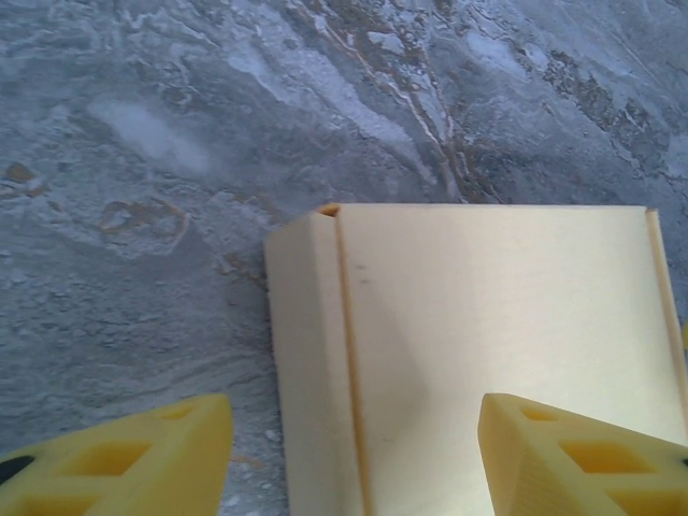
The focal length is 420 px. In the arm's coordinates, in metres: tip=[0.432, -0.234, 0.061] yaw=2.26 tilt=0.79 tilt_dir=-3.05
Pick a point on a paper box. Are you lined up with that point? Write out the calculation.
Paper box: pixel (484, 333)
Spot straight below the gripper: (355, 417)
Gap right in the image: about 0.040 m
Gap up in the image: about 0.019 m
Image right, in the arm's axes = (cos(yaw), sin(yaw)) = (cos(2.26), sin(2.26)) = (-0.636, 0.772)
Image up, in the arm's axes = (-sin(yaw), cos(yaw)) = (-0.772, -0.636)
Move = gap right * image right + gap up * image up = 0.040 * (-0.636, 0.772) + 0.019 * (-0.772, -0.636) = (-0.040, 0.019) m
Target = tip + move = (0.432, -0.234) + (-0.040, 0.019) = (0.392, -0.215) m
Distance to move = sqrt((-0.040)^2 + 0.019^2) = 0.044 m
Lined up (within 0.02 m)? 0.044 >= 0.02, so no
